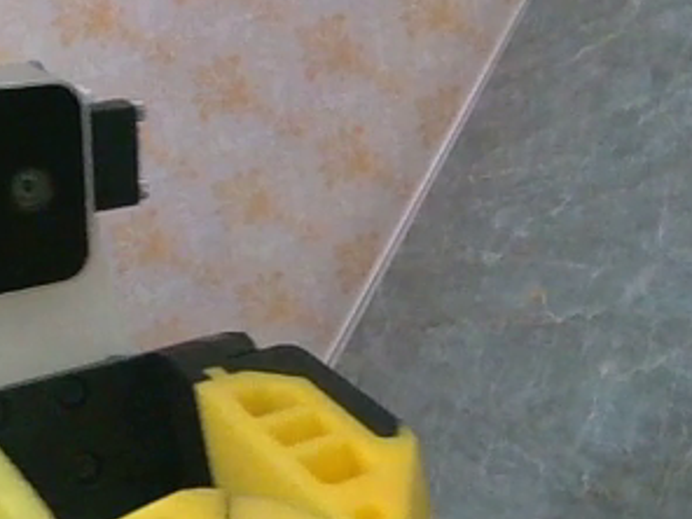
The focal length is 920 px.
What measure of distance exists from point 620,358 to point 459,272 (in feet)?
0.544

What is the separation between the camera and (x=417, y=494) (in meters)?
0.144

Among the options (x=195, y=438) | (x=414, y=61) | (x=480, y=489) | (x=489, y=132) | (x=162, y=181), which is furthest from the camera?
(x=414, y=61)

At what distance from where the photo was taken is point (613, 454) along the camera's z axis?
0.452 m

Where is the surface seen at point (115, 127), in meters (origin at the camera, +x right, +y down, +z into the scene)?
(-0.046, -0.027, 0.179)

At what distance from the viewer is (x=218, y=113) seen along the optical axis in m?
0.724

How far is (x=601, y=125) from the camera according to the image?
0.560m

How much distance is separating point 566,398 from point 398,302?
7.70 inches

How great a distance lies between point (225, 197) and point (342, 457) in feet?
1.989

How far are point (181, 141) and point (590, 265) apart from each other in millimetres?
345

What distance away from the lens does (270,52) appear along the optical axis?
726 millimetres

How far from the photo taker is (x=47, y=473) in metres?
0.173

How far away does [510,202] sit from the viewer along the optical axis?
1.985 ft

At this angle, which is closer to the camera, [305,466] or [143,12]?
[305,466]

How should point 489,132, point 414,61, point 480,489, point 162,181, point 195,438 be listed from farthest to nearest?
point 414,61 → point 162,181 → point 489,132 → point 480,489 → point 195,438

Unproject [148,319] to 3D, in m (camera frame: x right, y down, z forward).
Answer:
(-0.164, 0.049, 0.748)

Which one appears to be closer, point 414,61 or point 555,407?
point 555,407

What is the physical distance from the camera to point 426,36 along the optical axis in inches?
30.33

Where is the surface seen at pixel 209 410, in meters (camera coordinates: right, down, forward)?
(-0.025, 0.027, 0.168)

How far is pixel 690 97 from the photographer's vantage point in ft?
1.664

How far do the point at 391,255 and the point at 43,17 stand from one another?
1.053ft

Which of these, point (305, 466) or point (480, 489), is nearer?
point (305, 466)

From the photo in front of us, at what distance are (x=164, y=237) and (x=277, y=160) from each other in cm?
11.2
